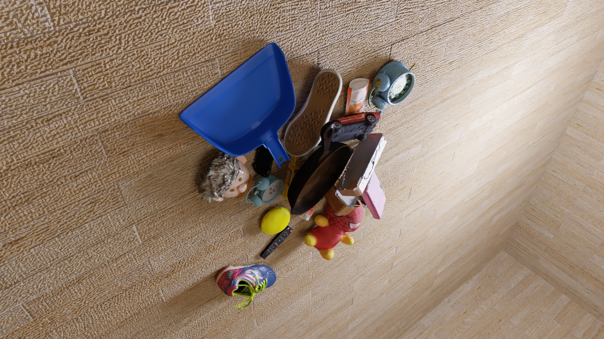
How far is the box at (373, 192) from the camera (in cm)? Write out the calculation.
Edge pixels: (373, 170), (379, 219)
Physical size ≈ 16.3 cm
Apparent size = sqrt((379 - 373)^2 + (219 - 170)^2) = 49 px
Focal length ≈ 430 px
Depth = focal length * physical size / apparent size = 430 * 16.3 / 49 = 143.0 cm
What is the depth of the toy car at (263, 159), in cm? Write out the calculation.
Edge pixels: (266, 148), (259, 175)
Physical size ≈ 6.8 cm
Apparent size = sqrt((266 - 259)^2 + (175 - 148)^2) = 28 px
Depth = focal length * physical size / apparent size = 430 * 6.8 / 28 = 104.4 cm
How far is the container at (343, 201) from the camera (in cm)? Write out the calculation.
Edge pixels: (325, 194), (355, 208)
Physical size ≈ 9.9 cm
Apparent size = sqrt((355 - 325)^2 + (208 - 194)^2) = 33 px
Depth = focal length * physical size / apparent size = 430 * 9.9 / 33 = 129.0 cm
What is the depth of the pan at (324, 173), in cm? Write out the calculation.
Edge pixels: (337, 142), (293, 214)
Physical size ≈ 21.1 cm
Apparent size = sqrt((337 - 293)^2 + (214 - 142)^2) = 84 px
Depth = focal length * physical size / apparent size = 430 * 21.1 / 84 = 108.0 cm
